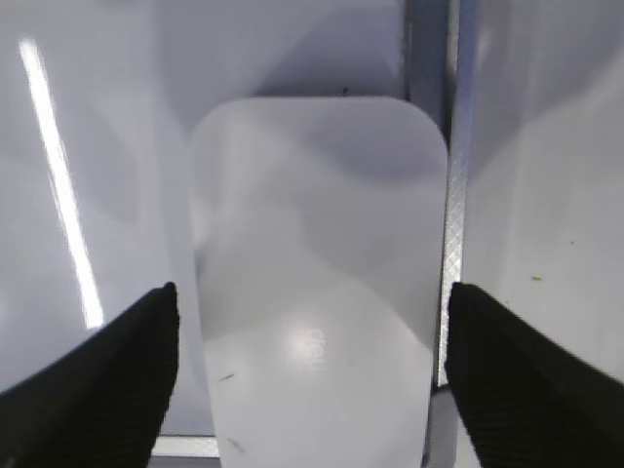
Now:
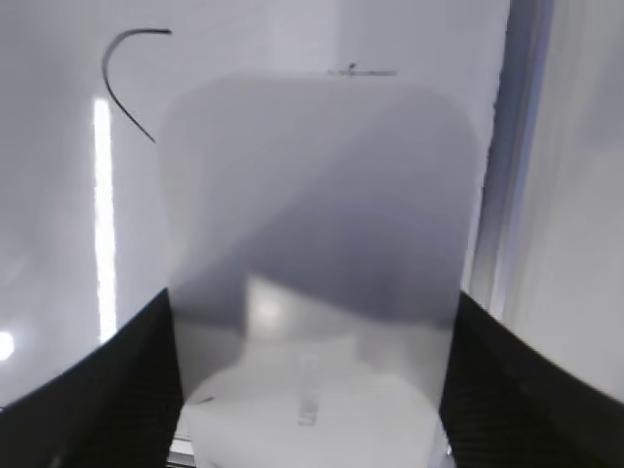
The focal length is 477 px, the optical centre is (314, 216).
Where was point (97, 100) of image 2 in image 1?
out of view
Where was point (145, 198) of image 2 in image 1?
out of view
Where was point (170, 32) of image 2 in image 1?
out of view
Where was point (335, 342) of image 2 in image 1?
out of view
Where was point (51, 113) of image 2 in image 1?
out of view
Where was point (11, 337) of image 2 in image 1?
out of view
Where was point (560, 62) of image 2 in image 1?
out of view
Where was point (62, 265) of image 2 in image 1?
out of view
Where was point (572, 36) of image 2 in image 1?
out of view
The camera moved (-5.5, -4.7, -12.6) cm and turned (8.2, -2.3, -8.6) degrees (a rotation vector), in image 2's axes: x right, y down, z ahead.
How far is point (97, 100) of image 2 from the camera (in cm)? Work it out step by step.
Match in image 1: out of view, so can't triangulate
Estimated depth: about 26.4 cm
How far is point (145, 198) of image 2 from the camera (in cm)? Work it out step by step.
Match in image 1: out of view, so can't triangulate
Estimated depth: about 27.5 cm
